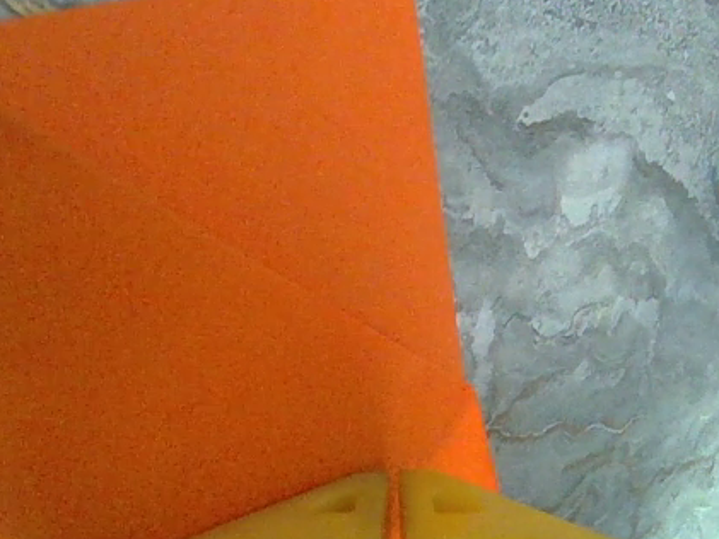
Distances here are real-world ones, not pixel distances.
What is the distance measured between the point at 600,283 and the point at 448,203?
1.99 inches

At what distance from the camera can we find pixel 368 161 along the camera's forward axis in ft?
0.259

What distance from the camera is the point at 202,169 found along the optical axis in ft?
0.214

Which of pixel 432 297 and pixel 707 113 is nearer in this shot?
pixel 432 297

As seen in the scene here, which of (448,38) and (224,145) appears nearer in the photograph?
(224,145)

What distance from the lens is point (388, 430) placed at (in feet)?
0.298

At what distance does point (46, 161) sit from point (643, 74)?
0.108 m

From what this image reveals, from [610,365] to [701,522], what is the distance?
0.105 m

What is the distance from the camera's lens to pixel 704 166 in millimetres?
151

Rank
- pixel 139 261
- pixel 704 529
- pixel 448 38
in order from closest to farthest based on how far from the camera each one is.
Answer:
pixel 139 261 < pixel 448 38 < pixel 704 529

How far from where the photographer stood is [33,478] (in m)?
0.062

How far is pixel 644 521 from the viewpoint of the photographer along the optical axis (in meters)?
0.172

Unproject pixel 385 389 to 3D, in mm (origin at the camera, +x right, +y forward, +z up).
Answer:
(3, 89, -16)

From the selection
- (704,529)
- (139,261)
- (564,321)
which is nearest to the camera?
(139,261)

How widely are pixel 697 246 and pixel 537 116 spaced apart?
0.078m

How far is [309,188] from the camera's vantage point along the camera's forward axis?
0.074 meters

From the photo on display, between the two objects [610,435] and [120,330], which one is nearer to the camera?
[120,330]

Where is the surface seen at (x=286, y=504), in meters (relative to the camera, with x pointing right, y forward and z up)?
(-0.009, 0.079, -0.028)

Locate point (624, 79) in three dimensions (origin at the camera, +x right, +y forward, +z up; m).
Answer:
(0.048, 0.119, 0.035)

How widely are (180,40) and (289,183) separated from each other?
1.9cm

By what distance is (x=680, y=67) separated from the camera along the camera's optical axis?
13.3 cm

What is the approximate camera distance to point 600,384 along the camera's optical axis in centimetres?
13.7

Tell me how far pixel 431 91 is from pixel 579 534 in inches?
2.18
